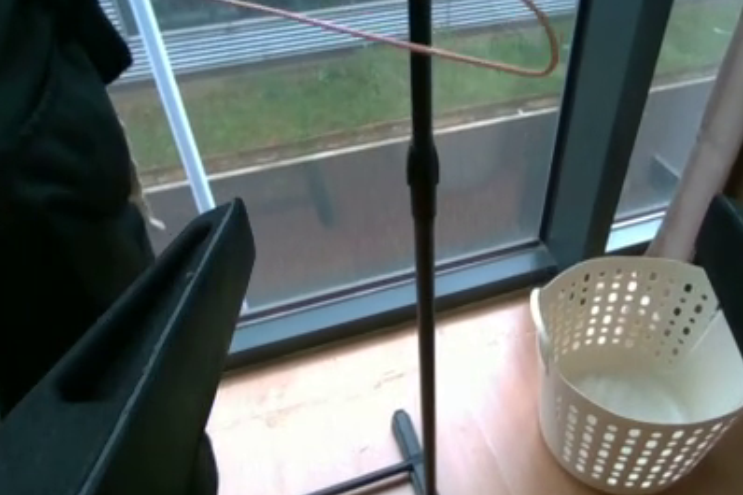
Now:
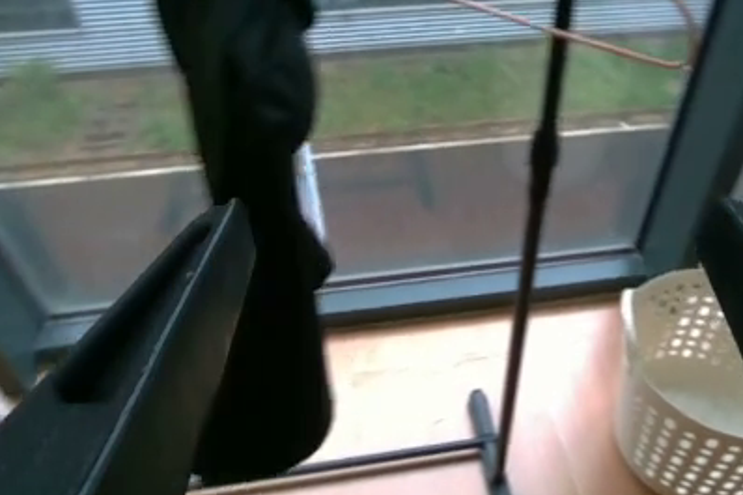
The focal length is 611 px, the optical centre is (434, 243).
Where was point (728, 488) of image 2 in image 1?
[656, 471]
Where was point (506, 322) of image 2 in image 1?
[417, 335]
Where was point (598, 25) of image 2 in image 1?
[478, 17]
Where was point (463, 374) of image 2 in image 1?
[385, 395]
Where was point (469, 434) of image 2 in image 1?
[396, 458]
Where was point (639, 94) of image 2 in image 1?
[522, 87]
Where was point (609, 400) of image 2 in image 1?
[533, 397]
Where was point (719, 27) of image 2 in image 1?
[591, 9]
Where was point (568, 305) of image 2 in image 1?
[481, 307]
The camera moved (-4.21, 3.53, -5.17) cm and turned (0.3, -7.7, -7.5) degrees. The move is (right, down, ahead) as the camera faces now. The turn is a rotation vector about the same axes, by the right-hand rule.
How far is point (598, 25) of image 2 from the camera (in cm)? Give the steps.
In image 1: (478, 17)
Lens distortion: small
Corrected for the turn = (478, 17) rotated by (-0.3, 7.7, 7.5) degrees = (591, 29)
Parallax in x = 591 - 598 = -7 px, too small to triangulate
Estimated depth ≈ 119.2 cm
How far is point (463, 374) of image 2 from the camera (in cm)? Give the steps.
In image 1: (385, 395)
Lens distortion: small
Corrected for the turn = (385, 395) rotated by (-0.3, 7.7, 7.5) degrees = (447, 395)
Parallax in y = 395 - 374 = 21 px
Pixels from centre = 395 - 243 = 152 px
Depth = (focal length × move down - pixels from centre × move ahead) / parallax = (611 × 3.53 - 152 × (-5.17)) / 21 = (2156.83 - (-785.84)) / 21 = 2942.67 / 21 = 140.1 cm
